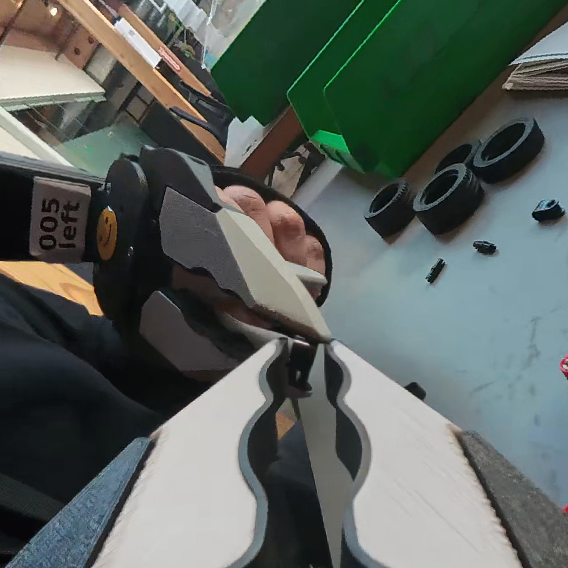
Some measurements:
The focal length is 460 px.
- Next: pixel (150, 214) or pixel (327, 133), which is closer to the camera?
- Pixel (150, 214)
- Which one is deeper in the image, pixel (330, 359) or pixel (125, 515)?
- Pixel (330, 359)
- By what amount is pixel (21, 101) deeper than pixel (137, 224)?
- 192.4 inches
